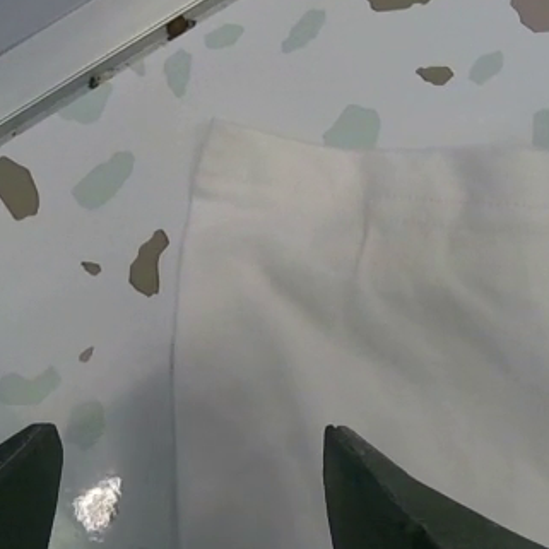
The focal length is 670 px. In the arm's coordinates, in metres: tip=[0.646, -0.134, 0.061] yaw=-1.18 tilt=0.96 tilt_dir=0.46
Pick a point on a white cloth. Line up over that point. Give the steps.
White cloth: pixel (529, 330)
Going straight down, the gripper lands at: (211, 432)
Offset right in the image ≈ 0.089 m
Offset up in the image ≈ 0.028 m
Image right, in the arm's axes = (cos(yaw), sin(yaw)) = (cos(-1.18), sin(-1.18)) = (0.381, -0.925)
Image up, in the arm's axes = (-sin(yaw), cos(yaw)) = (0.925, 0.381)
Move = offset right · image right + offset up · image up = 0.089 · (0.381, -0.925) + 0.028 · (0.925, 0.381) = (0.060, -0.072) m
Target = tip + move = (0.646, -0.134) + (0.060, -0.072) = (0.706, -0.206) m
Distance to move = √(0.060² + (-0.072)²) = 0.094 m
Already lined up (within 0.02 m)? 0.094 ≥ 0.02, so no
